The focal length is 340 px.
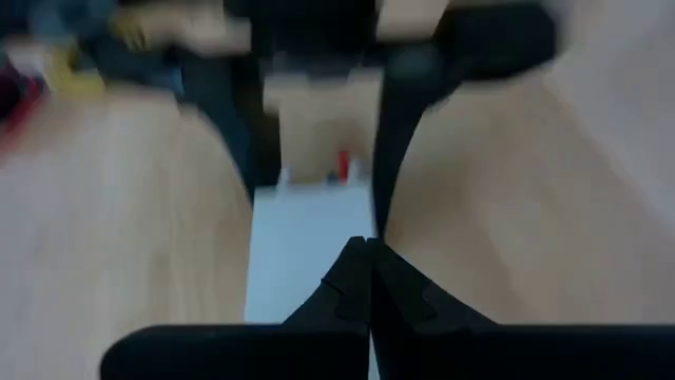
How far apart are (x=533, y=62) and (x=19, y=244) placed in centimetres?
28.6

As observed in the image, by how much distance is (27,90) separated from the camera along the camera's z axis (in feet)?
0.84

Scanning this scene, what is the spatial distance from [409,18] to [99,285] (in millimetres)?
273

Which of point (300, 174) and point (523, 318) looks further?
point (300, 174)

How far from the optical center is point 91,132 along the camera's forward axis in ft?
0.78

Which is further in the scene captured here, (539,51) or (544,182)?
(544,182)

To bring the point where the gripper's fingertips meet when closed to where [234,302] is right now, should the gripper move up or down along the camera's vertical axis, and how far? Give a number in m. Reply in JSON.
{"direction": "down", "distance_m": 0.037}

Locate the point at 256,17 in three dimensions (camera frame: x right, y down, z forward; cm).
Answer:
(-3.4, -7.3, 14.0)

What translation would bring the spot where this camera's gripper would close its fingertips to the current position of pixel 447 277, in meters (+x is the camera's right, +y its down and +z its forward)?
(0.043, 0.023, 0.060)

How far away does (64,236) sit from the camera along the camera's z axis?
0.20m

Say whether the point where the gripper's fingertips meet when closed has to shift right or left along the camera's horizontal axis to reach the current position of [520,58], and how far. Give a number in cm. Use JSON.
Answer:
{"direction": "right", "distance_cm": 5.7}

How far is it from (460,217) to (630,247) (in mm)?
82

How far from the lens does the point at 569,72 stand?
222 mm

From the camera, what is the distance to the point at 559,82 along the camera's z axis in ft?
0.72

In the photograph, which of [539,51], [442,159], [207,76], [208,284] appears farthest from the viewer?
[442,159]

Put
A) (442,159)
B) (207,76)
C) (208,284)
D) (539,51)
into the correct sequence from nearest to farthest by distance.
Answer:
(539,51) < (207,76) < (208,284) < (442,159)

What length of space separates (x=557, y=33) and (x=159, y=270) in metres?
0.21

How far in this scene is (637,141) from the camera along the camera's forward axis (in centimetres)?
19.4

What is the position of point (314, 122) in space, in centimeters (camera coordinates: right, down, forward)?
(-1.6, -4.6, 22.4)

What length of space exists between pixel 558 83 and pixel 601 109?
30mm

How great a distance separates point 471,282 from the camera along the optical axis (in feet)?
0.55

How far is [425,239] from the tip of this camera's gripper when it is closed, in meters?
0.08

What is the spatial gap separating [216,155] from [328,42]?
11.2 centimetres

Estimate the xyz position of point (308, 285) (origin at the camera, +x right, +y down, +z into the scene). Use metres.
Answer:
(-0.012, 0.034, 0.126)

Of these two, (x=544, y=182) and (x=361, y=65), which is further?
(x=544, y=182)

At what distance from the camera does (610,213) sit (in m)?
0.18

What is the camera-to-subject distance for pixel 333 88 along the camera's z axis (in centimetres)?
23.7
